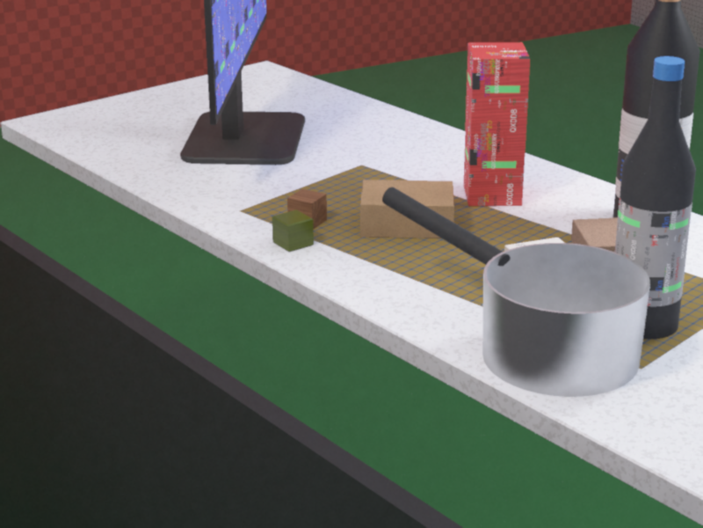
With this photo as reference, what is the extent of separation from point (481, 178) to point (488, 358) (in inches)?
17.51

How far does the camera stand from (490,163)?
1758 mm

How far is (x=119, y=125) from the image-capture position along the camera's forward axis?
82.58 inches

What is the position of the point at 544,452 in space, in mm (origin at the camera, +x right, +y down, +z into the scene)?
(366, 358, 2508)

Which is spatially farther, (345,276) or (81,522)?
(345,276)

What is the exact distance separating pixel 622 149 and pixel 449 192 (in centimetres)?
22.6

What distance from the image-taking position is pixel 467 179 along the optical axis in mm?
1798

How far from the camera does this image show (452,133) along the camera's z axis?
205.6 cm

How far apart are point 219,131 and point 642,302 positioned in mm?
903

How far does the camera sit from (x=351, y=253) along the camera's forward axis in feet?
5.400

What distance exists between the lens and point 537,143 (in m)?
4.082

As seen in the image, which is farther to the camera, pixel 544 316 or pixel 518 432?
pixel 518 432

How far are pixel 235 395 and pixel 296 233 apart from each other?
1.764 ft

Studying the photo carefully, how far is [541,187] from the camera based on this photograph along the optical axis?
1846 mm

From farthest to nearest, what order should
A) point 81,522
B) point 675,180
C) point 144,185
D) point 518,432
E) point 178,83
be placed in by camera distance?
point 518,432 > point 178,83 > point 144,185 > point 81,522 > point 675,180

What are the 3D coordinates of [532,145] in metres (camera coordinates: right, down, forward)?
(0.558, -0.363, 4.060)

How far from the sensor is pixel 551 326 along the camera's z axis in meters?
1.297
